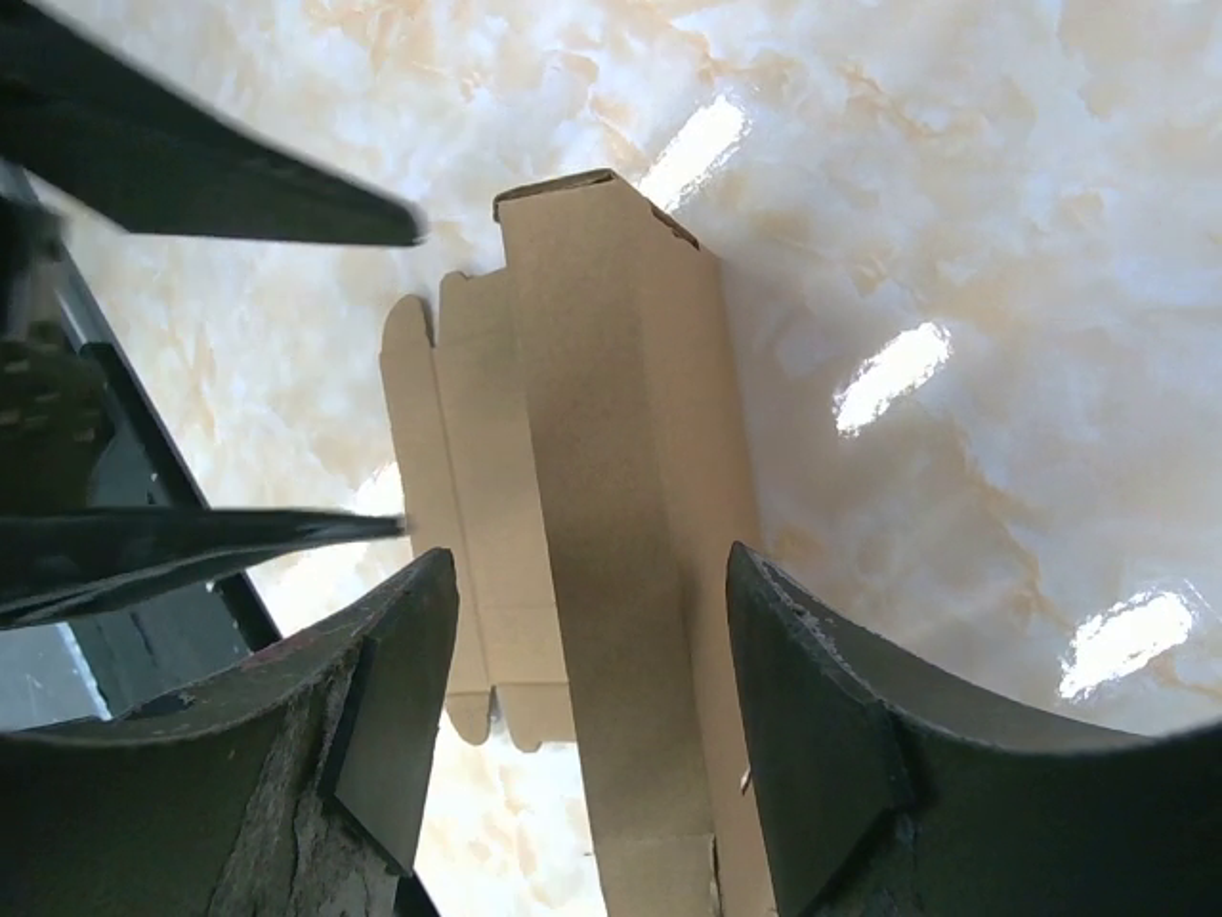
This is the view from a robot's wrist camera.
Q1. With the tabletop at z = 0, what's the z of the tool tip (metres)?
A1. 0.083 meters

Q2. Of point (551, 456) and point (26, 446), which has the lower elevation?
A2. point (551, 456)

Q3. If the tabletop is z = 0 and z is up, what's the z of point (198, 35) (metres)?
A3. 0.000 meters

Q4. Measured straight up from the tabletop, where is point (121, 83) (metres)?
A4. 0.126 meters

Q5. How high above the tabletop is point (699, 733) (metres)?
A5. 0.084 meters

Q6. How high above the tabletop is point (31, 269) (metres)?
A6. 0.118 meters

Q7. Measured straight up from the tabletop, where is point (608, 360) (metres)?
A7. 0.086 meters

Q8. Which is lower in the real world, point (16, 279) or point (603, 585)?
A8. point (603, 585)

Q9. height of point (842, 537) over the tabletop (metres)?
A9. 0.000 meters

